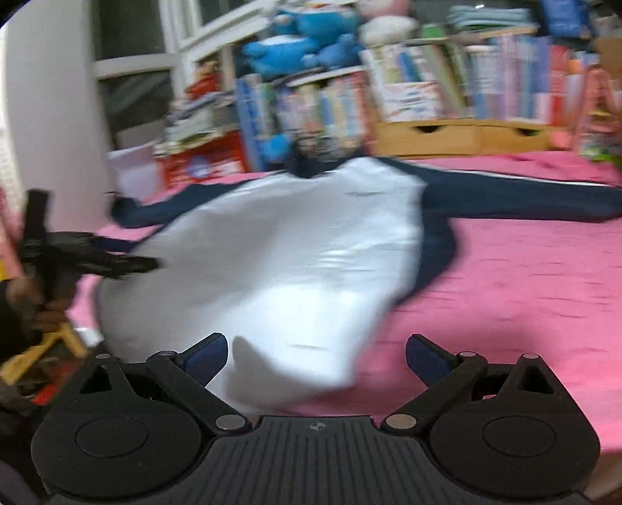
Question: How far off is the spot at (505, 424) from whoever took this picture (centimeters)? No need to be exact. Write numbers in words.
Answer: five centimetres

Question: Distance of the spot at (498, 219) from the lens (centimeters)? No need to be exact. Write numbers in words.
Answer: twenty-eight centimetres

Question: 50 centimetres — is the spot at (290, 154) closer than that to the camera? Answer yes or no.
Answer: no

Question: Between the spot at (457, 75) and the spot at (403, 416), what's the distance (centimeters)? No need to be exact. Write numbers in words.
Answer: seventy-three centimetres

Question: i need the depth for the spot at (370, 62)
Measure in centimeters. No need to be exact. Write numbers in words.
Answer: fifty-eight centimetres

Question: Quick sanity check: the spot at (422, 105) more than 100 centimetres out from the camera? Answer yes or no.
Answer: no

Question: How far into the scene is the spot at (457, 75), counting from the camera (centimeters)? No need to be exact. Write numbers in words.
Answer: fifty-two centimetres

